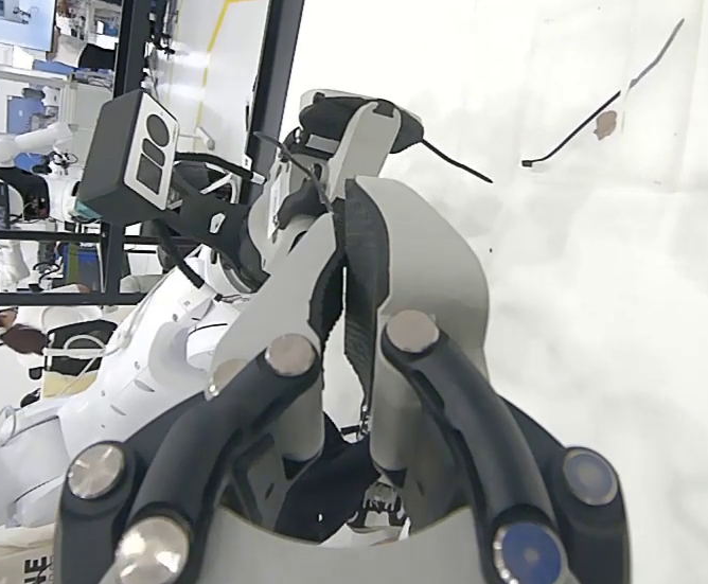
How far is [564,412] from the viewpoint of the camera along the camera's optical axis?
0.890 ft

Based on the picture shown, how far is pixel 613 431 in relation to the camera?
24.8 centimetres

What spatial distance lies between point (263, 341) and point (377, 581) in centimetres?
4.1

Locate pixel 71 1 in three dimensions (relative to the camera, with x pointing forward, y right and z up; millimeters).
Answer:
(3153, -1963, 1916)

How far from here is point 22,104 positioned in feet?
10.58

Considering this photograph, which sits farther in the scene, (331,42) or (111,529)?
(331,42)

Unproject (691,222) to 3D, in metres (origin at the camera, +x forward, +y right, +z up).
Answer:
(0.206, 0.137, 0.026)

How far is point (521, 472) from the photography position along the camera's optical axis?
0.230 feet

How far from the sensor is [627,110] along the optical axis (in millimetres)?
224

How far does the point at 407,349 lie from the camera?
0.281ft

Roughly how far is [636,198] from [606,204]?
0.049ft

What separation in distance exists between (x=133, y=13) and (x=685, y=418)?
964 millimetres

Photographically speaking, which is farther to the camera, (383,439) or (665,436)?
(665,436)

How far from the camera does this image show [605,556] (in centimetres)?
6.8

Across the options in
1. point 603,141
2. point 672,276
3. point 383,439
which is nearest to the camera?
point 383,439

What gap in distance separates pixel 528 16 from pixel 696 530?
255mm

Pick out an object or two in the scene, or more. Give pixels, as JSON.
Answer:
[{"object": "spare tie", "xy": [571, 135]}]

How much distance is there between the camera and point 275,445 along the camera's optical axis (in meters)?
0.09
